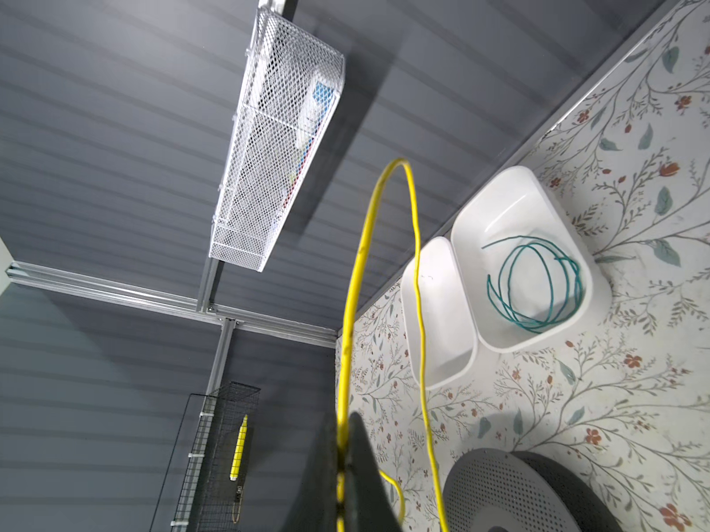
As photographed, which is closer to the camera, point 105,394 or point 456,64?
point 456,64

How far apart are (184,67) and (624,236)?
2.054 ft

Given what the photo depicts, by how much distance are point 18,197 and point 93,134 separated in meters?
0.279

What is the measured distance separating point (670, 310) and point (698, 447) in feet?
0.378

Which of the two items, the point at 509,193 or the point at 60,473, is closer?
the point at 509,193

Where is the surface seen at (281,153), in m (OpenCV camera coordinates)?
(-0.101, -0.143, 0.398)

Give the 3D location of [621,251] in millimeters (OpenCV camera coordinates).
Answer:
(313, -17, 366)

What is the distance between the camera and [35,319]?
735mm

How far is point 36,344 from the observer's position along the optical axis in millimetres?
713

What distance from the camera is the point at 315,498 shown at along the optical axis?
0.062 m

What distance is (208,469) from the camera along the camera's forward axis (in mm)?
741

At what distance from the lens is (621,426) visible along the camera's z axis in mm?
330

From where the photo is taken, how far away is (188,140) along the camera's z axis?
0.518 metres

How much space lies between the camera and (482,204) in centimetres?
51.3

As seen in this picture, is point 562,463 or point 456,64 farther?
point 456,64

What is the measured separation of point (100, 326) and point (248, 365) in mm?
413

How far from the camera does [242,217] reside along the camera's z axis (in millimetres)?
487
